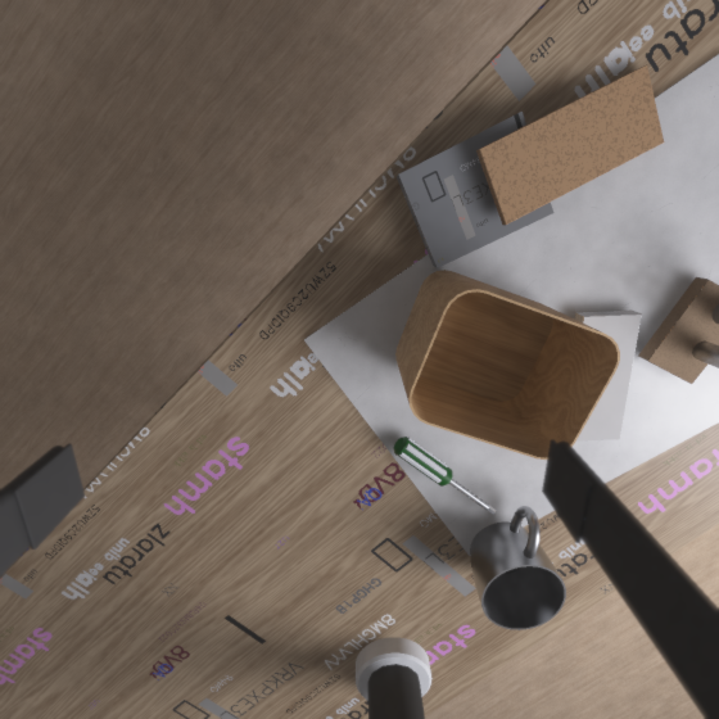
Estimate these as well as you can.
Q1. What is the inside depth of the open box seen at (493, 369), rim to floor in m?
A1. 0.100 m.

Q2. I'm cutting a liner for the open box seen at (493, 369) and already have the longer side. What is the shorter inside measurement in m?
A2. 0.097 m.

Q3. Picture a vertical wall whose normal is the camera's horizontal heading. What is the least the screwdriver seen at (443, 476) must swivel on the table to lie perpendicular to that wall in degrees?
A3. 49°.

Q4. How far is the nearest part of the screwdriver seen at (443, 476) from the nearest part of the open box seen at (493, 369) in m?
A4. 0.058 m.

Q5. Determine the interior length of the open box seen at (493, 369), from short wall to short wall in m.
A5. 0.125 m.

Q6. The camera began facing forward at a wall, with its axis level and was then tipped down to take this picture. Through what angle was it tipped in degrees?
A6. 71°.

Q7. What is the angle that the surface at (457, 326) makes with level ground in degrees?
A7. 0°.

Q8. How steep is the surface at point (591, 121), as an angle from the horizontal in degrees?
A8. 12°.

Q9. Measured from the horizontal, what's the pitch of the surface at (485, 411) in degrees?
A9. 90°.

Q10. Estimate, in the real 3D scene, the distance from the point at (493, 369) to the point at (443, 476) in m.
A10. 0.114 m.

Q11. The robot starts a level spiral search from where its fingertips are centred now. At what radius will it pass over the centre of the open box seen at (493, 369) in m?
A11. 0.130 m.

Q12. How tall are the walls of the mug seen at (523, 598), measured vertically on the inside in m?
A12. 0.061 m.

